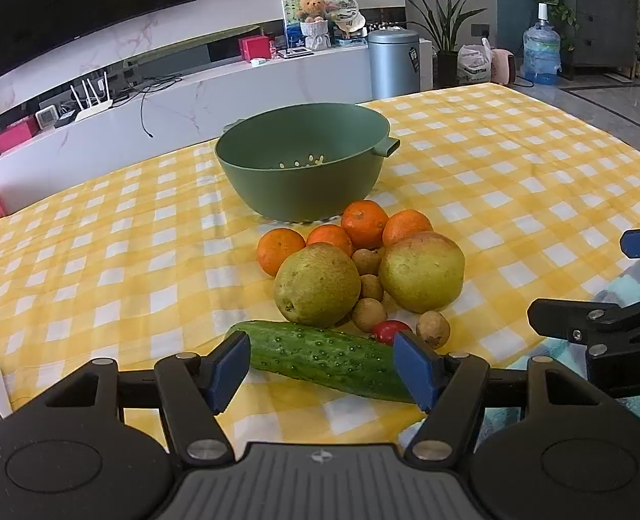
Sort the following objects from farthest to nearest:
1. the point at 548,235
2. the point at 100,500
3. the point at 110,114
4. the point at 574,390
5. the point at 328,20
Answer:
1. the point at 328,20
2. the point at 110,114
3. the point at 548,235
4. the point at 574,390
5. the point at 100,500

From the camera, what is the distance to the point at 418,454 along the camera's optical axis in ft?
0.199

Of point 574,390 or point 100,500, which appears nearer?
point 100,500

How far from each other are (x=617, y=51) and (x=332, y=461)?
12.416 feet

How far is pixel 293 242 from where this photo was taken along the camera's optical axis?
13.20 inches

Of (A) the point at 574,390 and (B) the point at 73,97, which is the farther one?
(B) the point at 73,97

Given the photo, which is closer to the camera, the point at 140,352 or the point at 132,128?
the point at 140,352

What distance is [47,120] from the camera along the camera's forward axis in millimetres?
1523

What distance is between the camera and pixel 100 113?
144.8cm

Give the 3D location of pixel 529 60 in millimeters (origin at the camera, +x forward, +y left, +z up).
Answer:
(2066, -1433, 1349)

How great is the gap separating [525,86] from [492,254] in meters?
2.340

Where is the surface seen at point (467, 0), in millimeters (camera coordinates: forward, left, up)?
(1937, -966, 1678)

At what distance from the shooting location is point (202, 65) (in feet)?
5.802

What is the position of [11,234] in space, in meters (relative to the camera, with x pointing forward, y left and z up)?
(0.496, 0.527, 0.039)

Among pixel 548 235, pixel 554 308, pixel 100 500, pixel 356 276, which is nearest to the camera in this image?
pixel 100 500

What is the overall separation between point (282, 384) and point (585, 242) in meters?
0.331

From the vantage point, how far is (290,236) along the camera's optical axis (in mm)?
338

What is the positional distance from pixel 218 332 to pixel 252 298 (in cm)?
4.7

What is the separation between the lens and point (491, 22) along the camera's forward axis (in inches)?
81.43

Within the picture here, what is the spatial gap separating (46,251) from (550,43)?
277.2 cm

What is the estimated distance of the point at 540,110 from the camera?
2.042 feet

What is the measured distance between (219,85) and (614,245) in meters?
1.691

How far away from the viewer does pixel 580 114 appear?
5.474ft
